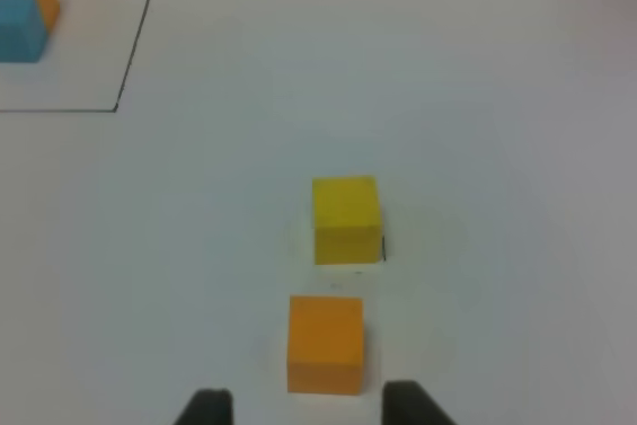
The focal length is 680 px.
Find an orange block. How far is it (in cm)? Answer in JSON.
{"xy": [325, 362], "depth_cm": 35.5}
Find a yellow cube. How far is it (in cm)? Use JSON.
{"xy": [347, 213], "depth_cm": 41.1}
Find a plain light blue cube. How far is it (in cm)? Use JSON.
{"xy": [11, 32], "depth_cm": 53.4}
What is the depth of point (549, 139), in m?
0.499
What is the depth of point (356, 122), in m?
0.515
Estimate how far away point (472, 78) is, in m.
0.543
